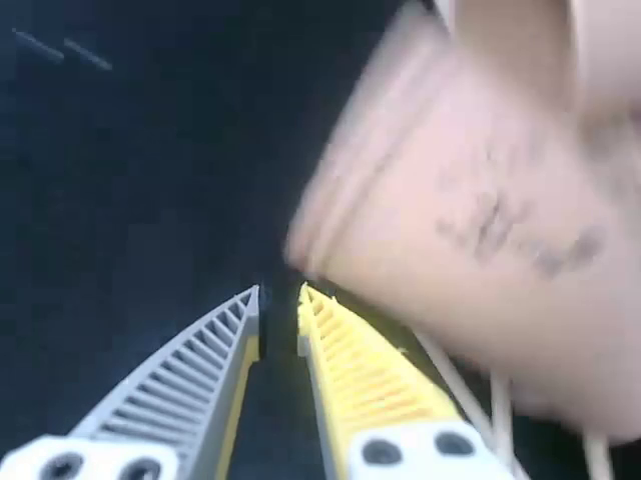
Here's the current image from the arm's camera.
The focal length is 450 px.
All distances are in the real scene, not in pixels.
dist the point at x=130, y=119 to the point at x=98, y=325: 0.097 m
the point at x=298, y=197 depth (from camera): 0.192 m
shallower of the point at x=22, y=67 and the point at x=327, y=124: the point at x=327, y=124
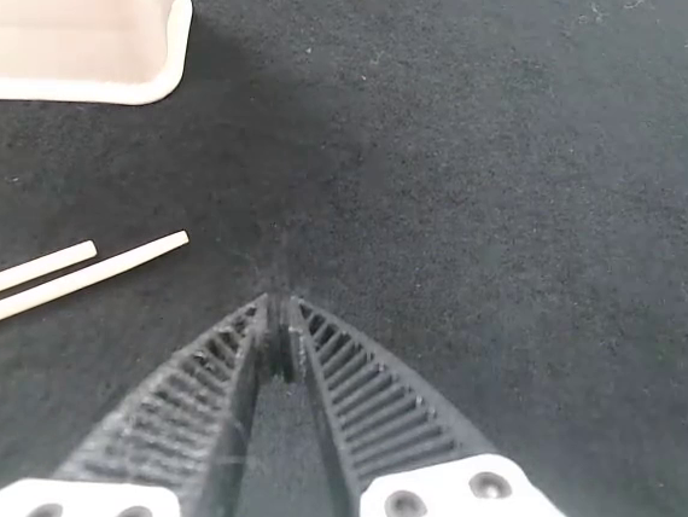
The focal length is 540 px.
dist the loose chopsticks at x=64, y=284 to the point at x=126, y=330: 0.027 m
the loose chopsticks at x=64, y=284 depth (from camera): 0.182 m
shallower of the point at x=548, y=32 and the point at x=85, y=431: the point at x=85, y=431
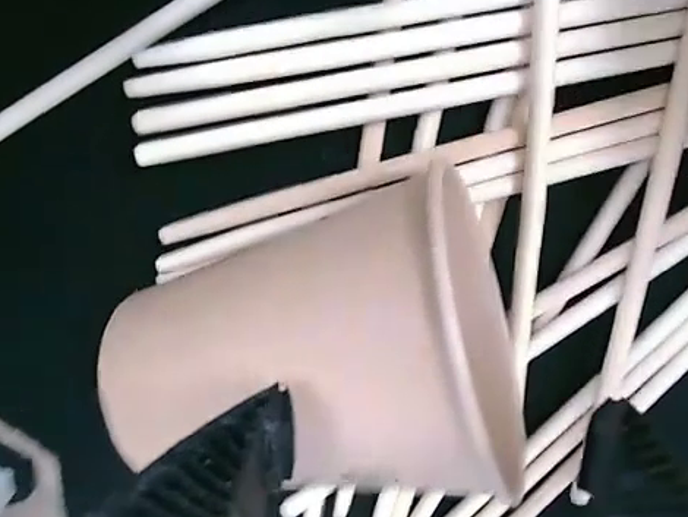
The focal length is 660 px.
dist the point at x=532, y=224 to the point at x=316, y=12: 0.076 m
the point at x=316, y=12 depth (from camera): 0.162 m
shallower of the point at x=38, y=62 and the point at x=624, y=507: the point at x=624, y=507
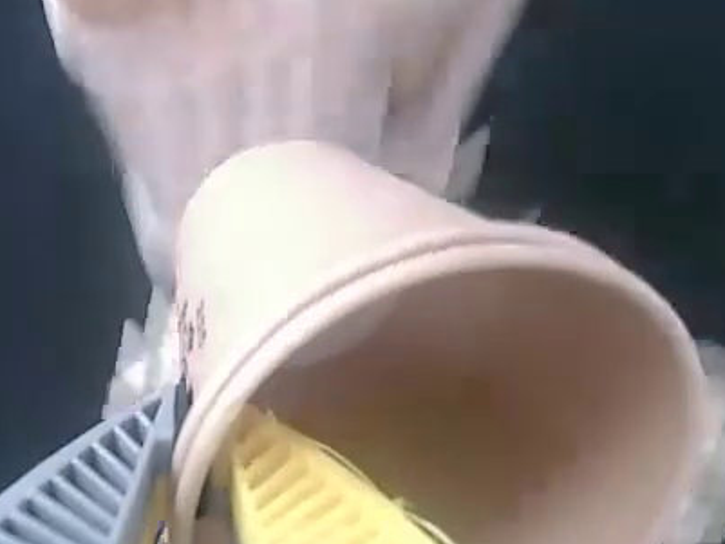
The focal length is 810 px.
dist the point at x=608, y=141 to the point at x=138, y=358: 0.230 m
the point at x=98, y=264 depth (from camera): 0.359 m
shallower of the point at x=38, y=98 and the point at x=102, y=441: the point at x=102, y=441
